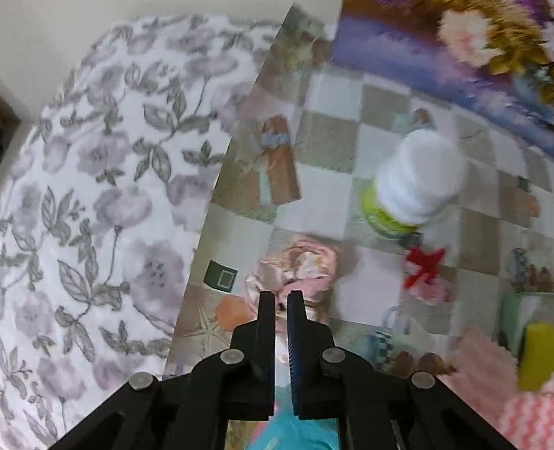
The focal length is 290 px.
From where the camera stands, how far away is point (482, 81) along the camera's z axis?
258mm

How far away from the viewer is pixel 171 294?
0.232 meters

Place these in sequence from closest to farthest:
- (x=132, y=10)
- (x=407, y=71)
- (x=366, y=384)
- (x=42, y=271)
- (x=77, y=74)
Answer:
(x=366, y=384) < (x=42, y=271) < (x=407, y=71) < (x=77, y=74) < (x=132, y=10)

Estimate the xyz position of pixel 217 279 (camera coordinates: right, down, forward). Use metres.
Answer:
(-0.048, 0.043, 0.226)

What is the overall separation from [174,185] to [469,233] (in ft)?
0.982

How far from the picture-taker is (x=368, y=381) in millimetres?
67

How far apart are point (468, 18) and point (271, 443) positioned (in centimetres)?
41.0

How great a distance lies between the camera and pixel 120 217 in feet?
0.826

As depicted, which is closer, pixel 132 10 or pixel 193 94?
pixel 193 94

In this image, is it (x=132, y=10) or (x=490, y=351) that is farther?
(x=132, y=10)

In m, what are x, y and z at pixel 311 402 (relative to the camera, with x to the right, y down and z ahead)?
(0.009, 0.048, 0.067)

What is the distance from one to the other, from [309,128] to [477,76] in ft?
0.746

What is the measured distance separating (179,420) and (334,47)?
1.182 feet

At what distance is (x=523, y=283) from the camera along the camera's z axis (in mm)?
234

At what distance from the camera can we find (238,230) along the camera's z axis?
0.241m

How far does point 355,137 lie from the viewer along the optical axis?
28.0cm

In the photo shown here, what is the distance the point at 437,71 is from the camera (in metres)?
0.274
